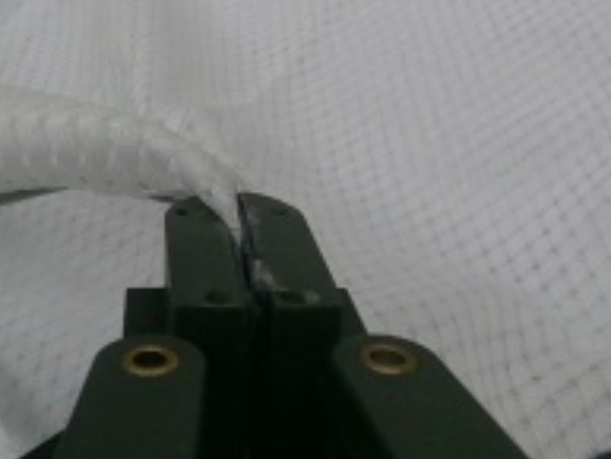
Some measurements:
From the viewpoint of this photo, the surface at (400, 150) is 22.6 centimetres away.
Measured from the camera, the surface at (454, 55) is 25.7 centimetres away.
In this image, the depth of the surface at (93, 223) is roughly 16.6 centimetres.
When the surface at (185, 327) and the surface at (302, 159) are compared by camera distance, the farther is the surface at (302, 159).
